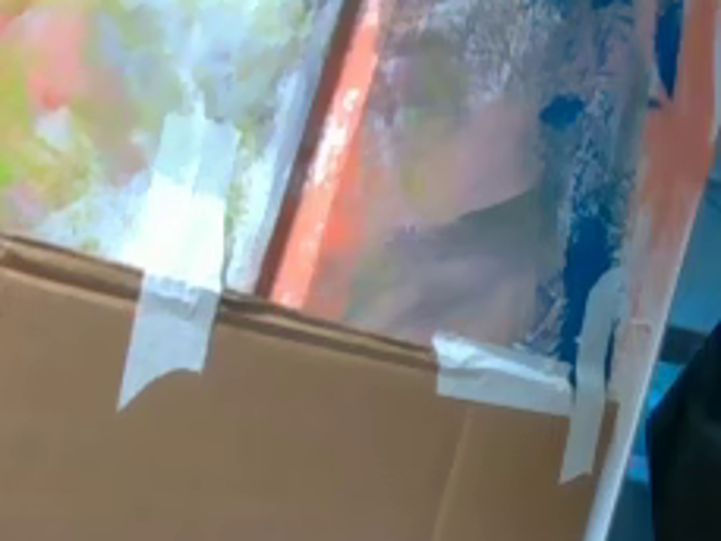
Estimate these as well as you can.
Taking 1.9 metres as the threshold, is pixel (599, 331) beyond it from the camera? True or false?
false
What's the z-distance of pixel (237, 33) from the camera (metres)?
About 0.603 metres from the camera.
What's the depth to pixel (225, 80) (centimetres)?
I'd estimate 60.4 centimetres.
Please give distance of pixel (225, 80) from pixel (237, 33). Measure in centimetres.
Straight line: 2.7 centimetres.
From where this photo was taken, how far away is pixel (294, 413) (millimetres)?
Close to 663 millimetres.
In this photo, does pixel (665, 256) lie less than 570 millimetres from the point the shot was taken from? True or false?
false
